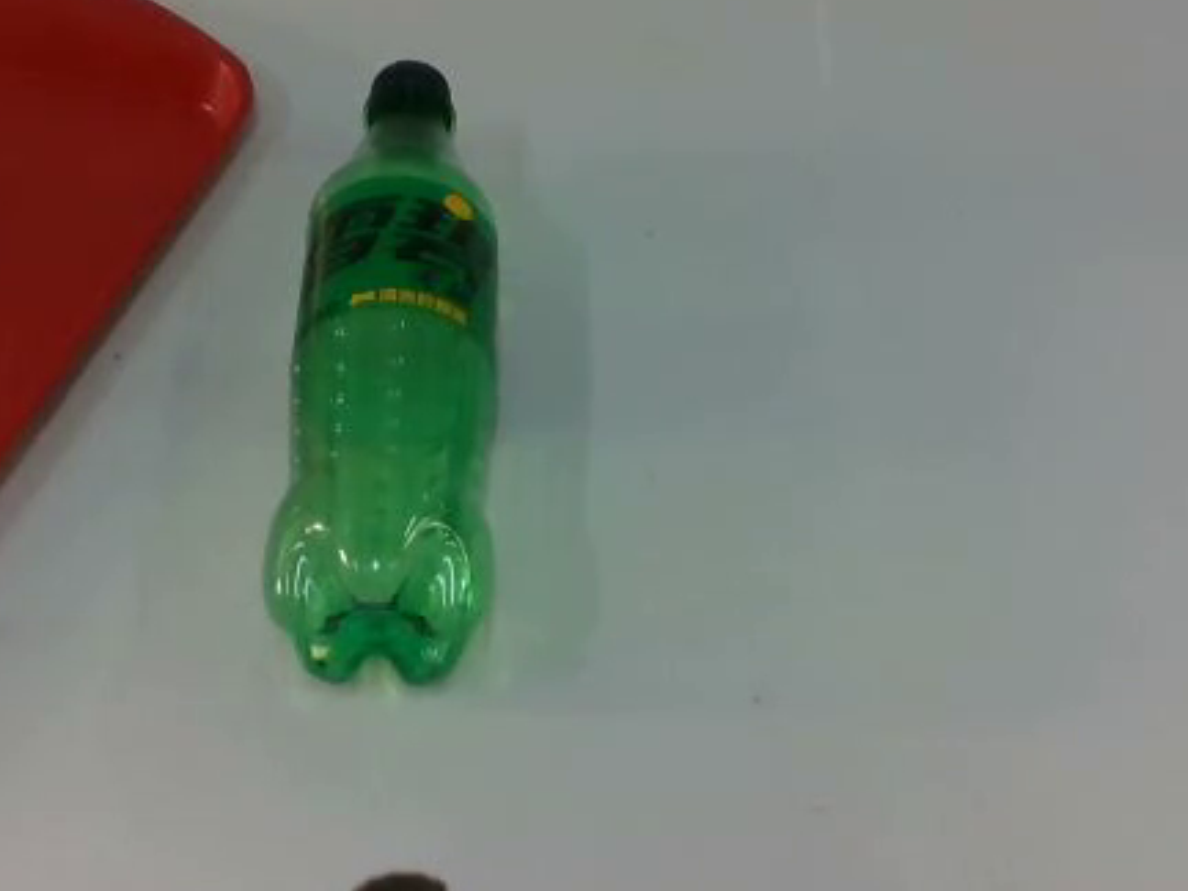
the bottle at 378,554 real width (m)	0.060
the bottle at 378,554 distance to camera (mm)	441
